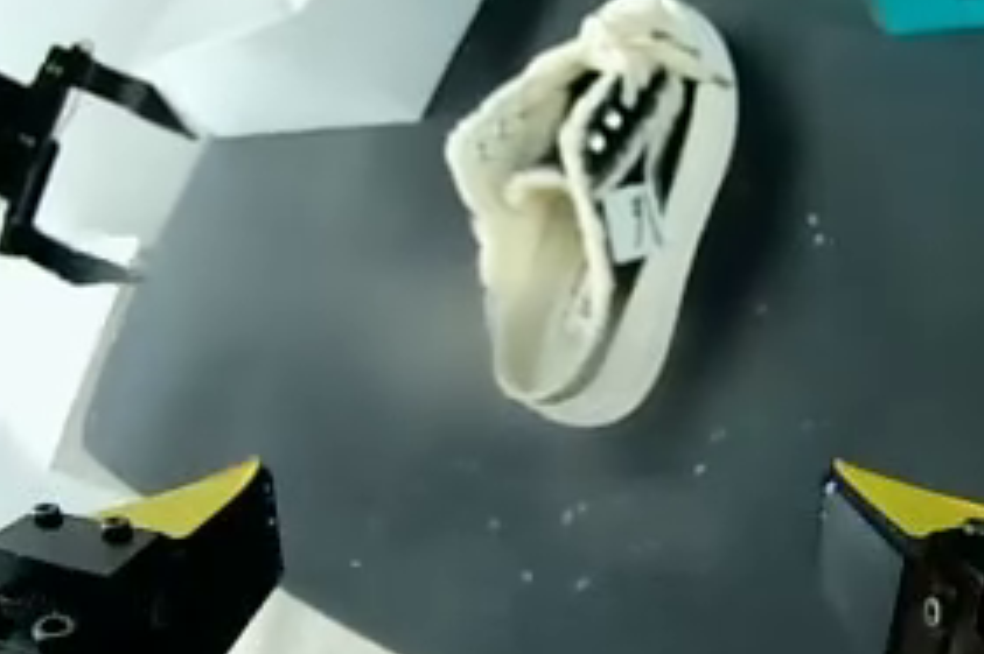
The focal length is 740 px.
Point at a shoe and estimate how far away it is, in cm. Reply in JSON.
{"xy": [593, 197], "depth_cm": 33.8}
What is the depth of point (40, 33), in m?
1.341
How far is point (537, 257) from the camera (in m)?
0.380
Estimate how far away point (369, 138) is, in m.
0.623
